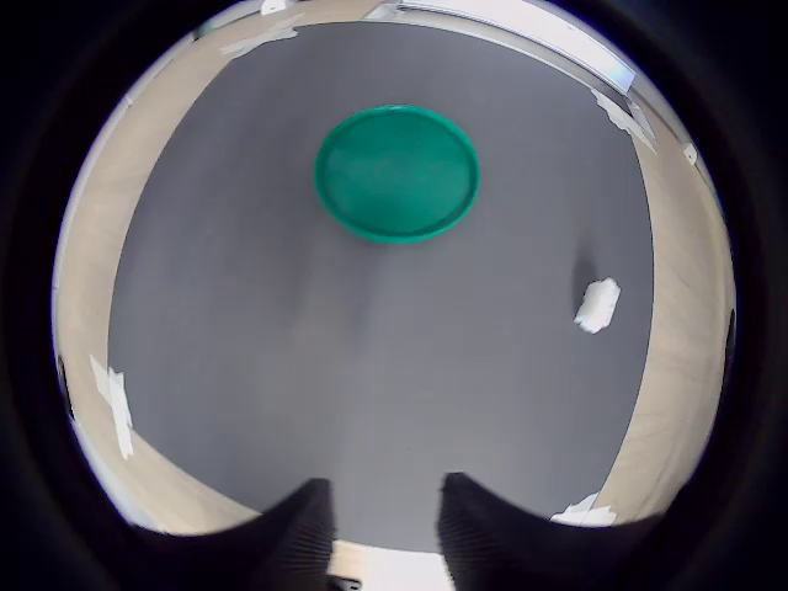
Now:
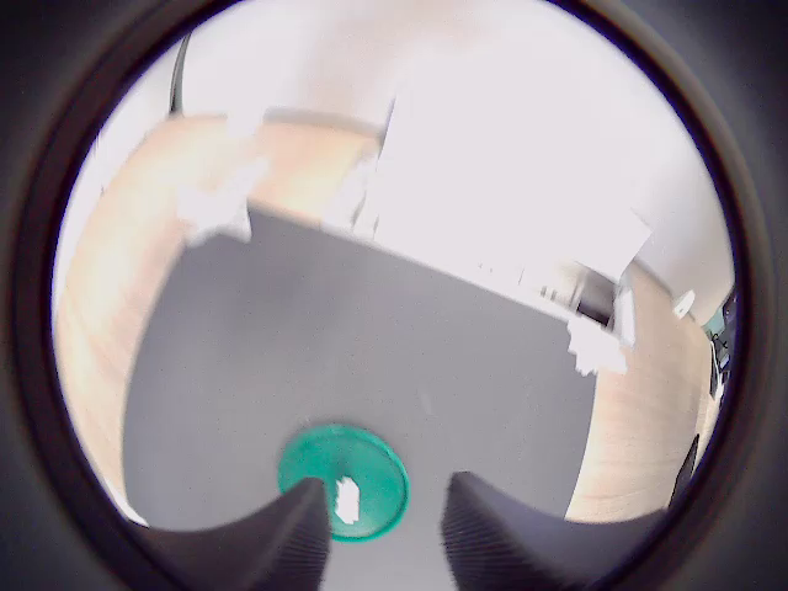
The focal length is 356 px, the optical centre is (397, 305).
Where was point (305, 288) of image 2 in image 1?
[354, 40]
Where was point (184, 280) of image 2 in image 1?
[234, 68]
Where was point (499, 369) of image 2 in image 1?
[540, 91]
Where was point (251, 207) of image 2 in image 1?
[299, 23]
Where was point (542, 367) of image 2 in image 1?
[579, 105]
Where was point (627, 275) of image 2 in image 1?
[634, 96]
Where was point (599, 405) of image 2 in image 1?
[643, 163]
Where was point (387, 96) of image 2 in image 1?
out of view
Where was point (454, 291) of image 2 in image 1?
[486, 44]
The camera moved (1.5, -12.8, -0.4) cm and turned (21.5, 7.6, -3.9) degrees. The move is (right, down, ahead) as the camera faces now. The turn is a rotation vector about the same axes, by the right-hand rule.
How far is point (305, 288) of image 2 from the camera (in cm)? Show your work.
Match in image 1: (354, 40)
Lens distortion: too large to triangulate
Estimated depth ≈ 25.4 cm
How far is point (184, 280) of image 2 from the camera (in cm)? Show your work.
Match in image 1: (234, 68)
Lens distortion: too large to triangulate
Estimated depth ≈ 23.5 cm
